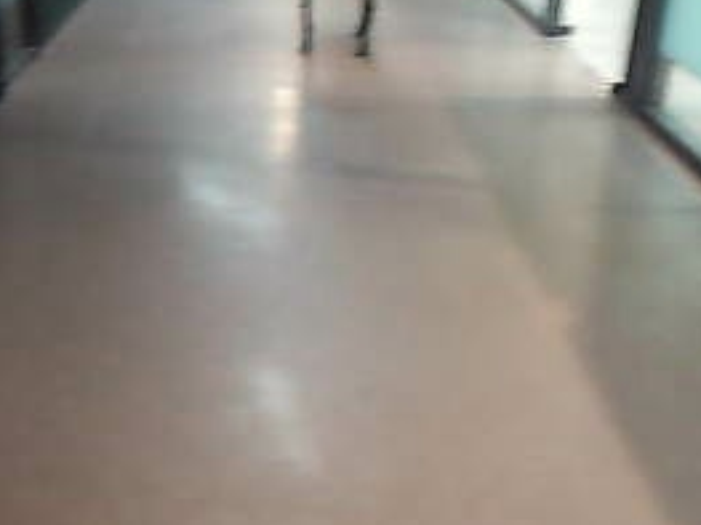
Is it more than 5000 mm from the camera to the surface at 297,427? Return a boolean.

false

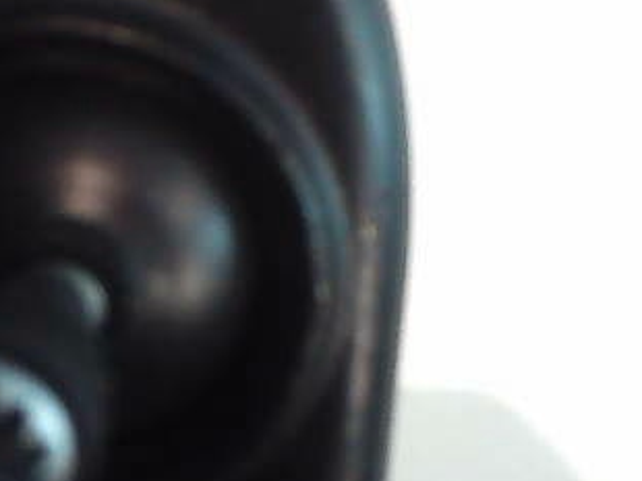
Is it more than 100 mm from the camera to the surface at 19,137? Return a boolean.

false

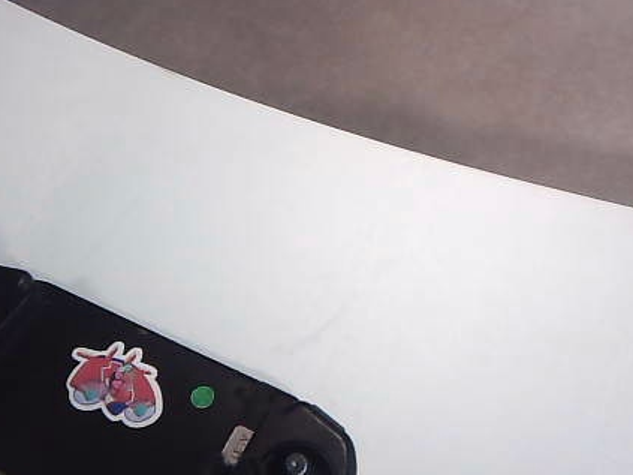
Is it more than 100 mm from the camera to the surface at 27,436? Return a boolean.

true

